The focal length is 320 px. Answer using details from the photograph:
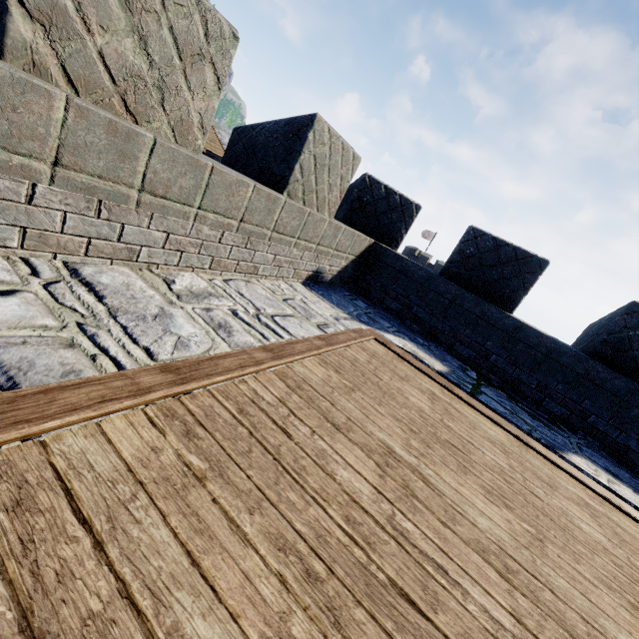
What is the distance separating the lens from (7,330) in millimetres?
1484

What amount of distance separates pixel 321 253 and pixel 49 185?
3363 mm

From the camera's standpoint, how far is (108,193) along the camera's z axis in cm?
222

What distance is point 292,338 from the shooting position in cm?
291

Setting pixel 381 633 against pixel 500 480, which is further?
pixel 500 480

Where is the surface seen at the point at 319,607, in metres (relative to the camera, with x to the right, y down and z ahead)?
(0.00, 0.98, 1.08)

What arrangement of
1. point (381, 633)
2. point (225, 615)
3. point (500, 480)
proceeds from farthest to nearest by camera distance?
point (500, 480)
point (381, 633)
point (225, 615)

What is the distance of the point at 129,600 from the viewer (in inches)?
34.7

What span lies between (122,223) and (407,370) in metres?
3.07

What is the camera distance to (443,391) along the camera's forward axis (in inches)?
141

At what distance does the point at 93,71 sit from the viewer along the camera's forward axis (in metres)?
2.03

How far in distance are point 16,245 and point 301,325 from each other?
2207mm

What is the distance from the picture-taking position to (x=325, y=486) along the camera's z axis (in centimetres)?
157

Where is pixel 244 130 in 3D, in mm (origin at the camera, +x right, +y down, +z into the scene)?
(-985, -2473, 4176)

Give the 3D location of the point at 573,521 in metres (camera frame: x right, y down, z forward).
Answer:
(1.91, 1.52, 2.41)

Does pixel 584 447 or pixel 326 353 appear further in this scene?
pixel 584 447

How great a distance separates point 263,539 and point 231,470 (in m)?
0.31

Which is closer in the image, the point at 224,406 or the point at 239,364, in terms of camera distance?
the point at 224,406

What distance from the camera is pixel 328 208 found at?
4.84 meters

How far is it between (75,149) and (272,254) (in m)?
2.22

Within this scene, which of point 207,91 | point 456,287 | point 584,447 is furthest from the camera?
point 456,287

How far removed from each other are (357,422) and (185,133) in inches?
106

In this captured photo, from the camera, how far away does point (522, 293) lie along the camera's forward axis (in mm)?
5137
